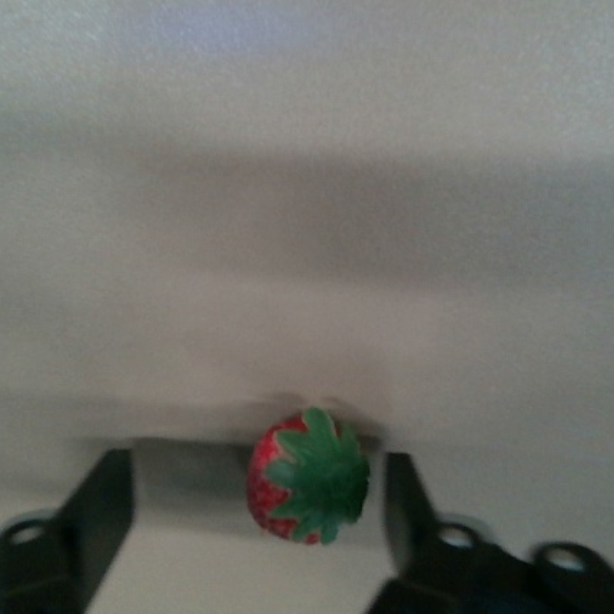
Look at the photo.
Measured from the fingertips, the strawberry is 0.029 meters away.
